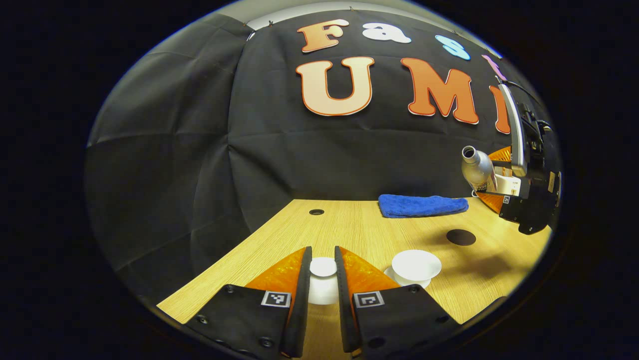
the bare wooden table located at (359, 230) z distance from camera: 428 mm
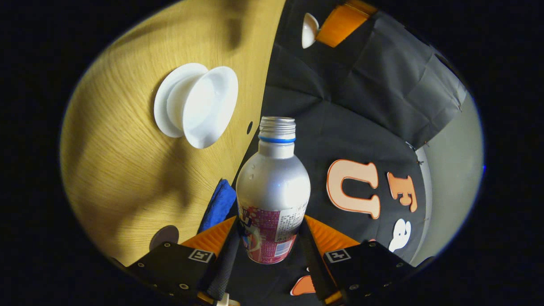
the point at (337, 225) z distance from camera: 445 mm
